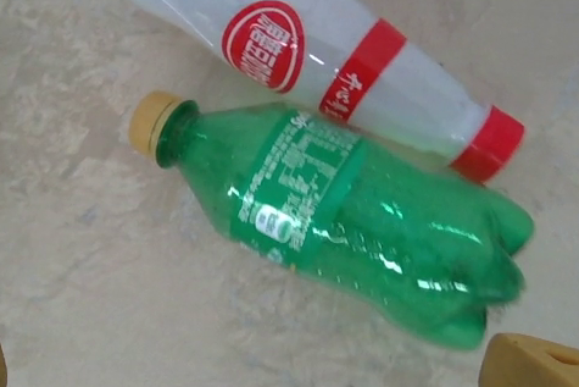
true width of the green bottle at column 340, row 214 (centimeters):
5.6
shallower of the green bottle at column 340, row 214 and the white red-labelled bottle at column 278, row 38:
green bottle
the green bottle at column 340, row 214 estimated length (centimeters):
15.8
